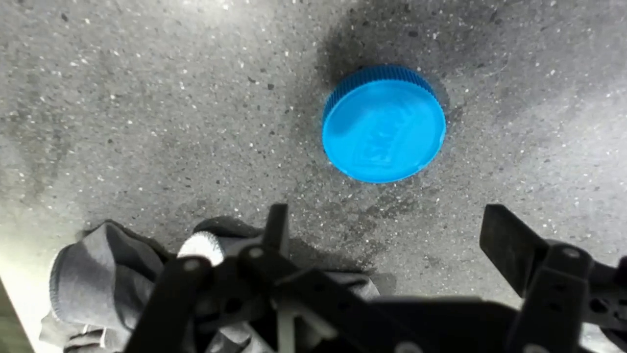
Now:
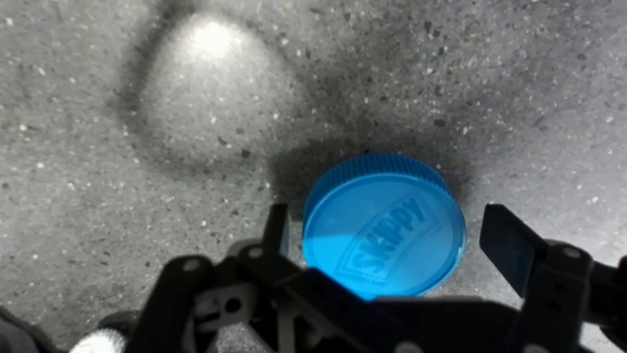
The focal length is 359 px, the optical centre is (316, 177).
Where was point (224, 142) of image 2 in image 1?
[253, 81]
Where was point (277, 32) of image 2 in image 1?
out of view
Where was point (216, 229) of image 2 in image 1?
[261, 147]
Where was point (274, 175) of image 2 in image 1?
[295, 99]
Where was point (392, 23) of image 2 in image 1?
out of view
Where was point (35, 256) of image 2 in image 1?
[140, 188]
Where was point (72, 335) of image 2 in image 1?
[177, 241]
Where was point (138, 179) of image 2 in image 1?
[198, 120]
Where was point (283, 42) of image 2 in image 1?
out of view
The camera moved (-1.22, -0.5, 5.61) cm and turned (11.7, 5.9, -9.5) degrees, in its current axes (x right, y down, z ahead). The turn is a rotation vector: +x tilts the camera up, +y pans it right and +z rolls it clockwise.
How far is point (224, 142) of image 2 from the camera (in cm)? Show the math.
In image 1: (253, 81)
Lens distortion: small
Corrected for the turn = (253, 81) rotated by (-11.7, -5.9, 9.5) degrees = (228, 143)
Shift in x = 228 - 224 = 4 px, too small to triangulate
Depth by eye ~ 15.6 cm
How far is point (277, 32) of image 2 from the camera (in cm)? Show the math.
In image 1: out of view, so can't triangulate
Depth by eye ~ 13.6 cm
